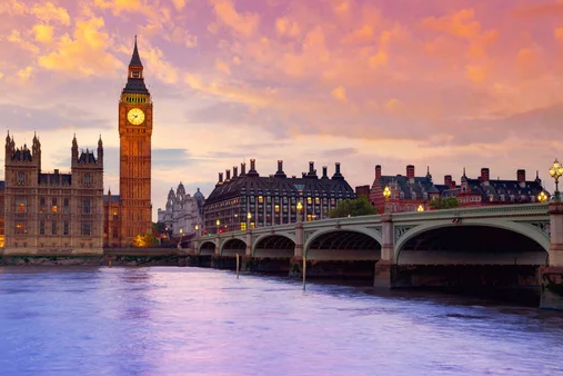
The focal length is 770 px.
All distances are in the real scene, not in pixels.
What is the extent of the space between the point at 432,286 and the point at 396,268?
4295 millimetres

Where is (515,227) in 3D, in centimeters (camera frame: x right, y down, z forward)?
(1439, 242, 4763)

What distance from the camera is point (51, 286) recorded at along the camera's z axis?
73.5 metres

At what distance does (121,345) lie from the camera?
34.3m

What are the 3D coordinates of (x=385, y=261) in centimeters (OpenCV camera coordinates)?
(891, 630, 6602)

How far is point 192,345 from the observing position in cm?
3434

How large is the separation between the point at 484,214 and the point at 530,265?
22633 mm

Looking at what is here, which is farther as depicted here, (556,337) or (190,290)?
(190,290)

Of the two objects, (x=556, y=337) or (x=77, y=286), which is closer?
(x=556, y=337)

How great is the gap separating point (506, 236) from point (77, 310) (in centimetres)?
3613

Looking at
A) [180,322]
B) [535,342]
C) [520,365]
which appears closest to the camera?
[520,365]

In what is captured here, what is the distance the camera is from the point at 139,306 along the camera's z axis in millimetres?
52922

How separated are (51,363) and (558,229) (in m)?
28.3

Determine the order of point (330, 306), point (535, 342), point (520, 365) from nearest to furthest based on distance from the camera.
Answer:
point (520, 365), point (535, 342), point (330, 306)

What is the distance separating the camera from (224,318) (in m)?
45.3

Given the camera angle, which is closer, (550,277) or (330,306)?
(550,277)

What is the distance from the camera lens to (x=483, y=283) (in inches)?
2772

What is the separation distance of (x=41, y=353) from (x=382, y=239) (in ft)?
126

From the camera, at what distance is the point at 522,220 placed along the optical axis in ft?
156

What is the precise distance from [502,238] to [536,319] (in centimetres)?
2486

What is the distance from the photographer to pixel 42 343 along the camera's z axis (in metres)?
34.9

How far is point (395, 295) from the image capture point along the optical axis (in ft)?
198

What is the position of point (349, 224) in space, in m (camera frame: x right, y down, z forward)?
(6.39, 3.41, 72.97)
